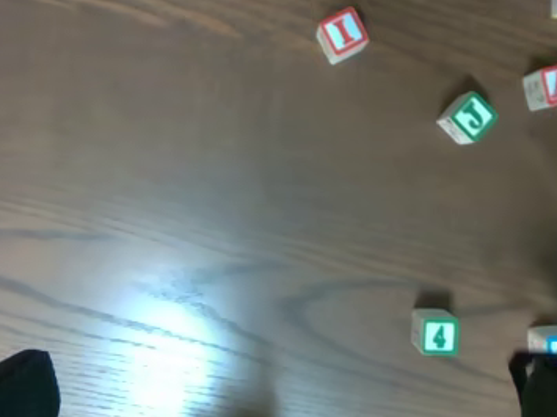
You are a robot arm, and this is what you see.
Input: If this photo were rotated 90 degrees counterclockwise, would the blue-faced cube at x=553, y=339 end up above or below the green cube at x=468, y=115?
Output: Above
Input: If you removed whichever of the blue-faced cube at x=553, y=339 or the green cube at x=468, y=115 is further left in the image, which would remain?
Output: The blue-faced cube
